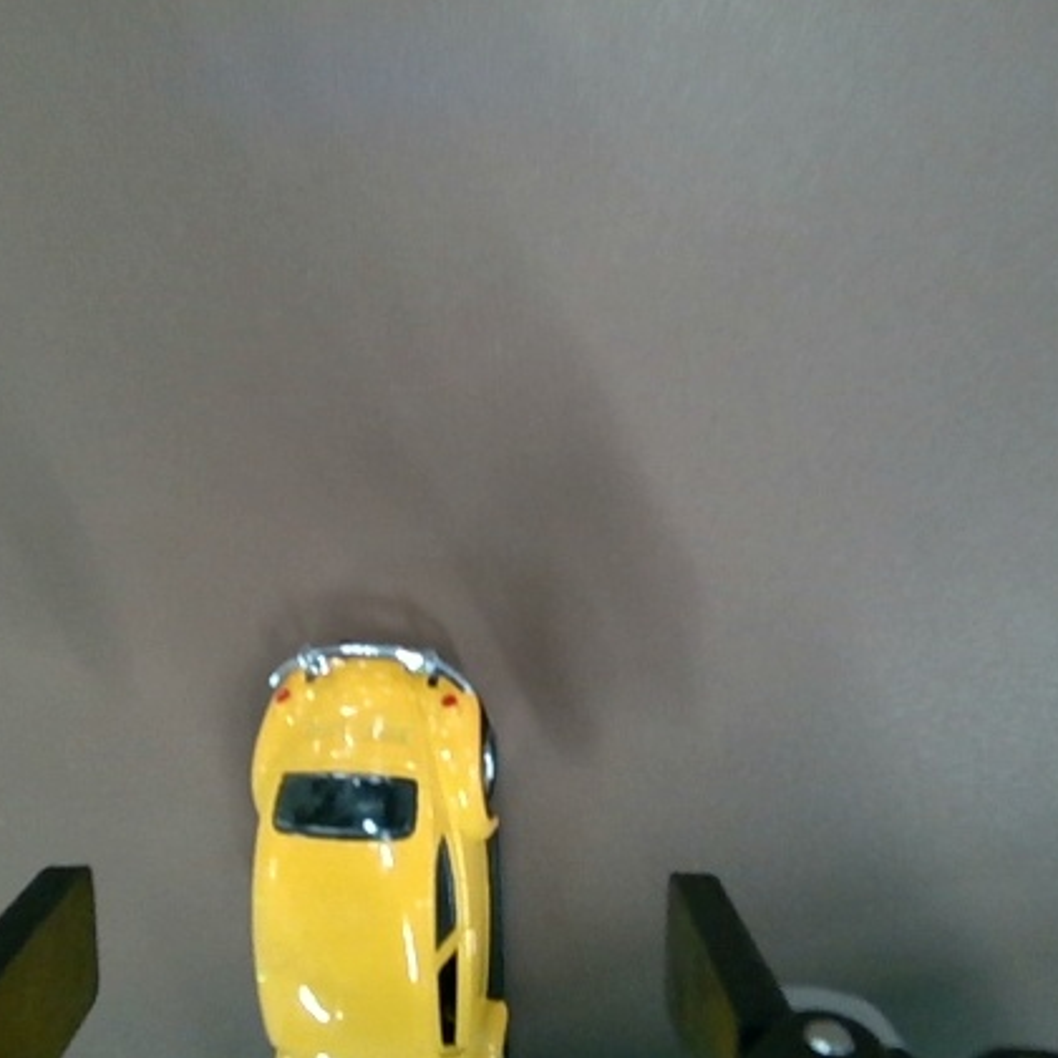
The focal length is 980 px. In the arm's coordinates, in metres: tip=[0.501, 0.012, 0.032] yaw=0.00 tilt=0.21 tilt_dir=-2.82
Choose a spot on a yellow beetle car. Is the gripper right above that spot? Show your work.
Yellow beetle car: pixel (379, 958)
Going straight down, the gripper lands at: (392, 891)
Offset right in the picture ≈ -0.002 m
Offset up in the picture ≈ -0.012 m
Picture right, in the arm's axes = (cos(yaw), sin(yaw)) = (cos(0.00), sin(0.00)) = (1.000, 0.000)
Picture up, in the arm's axes = (-sin(yaw), cos(yaw)) = (0.000, 1.000)
Move = offset right · picture right + offset up · picture up = -0.002 · (1.000, 0.000) + (-0.012) · (0.000, 1.000) = (-0.002, -0.012) m
Goal = tip + move = (0.501, 0.012) + (-0.002, -0.012) = (0.499, 0.000) m
Distance to move = √((-0.002)² + (-0.012)²) = 0.012 m
Lined up (within 0.02 m)? 0.012 < 0.02, so yes
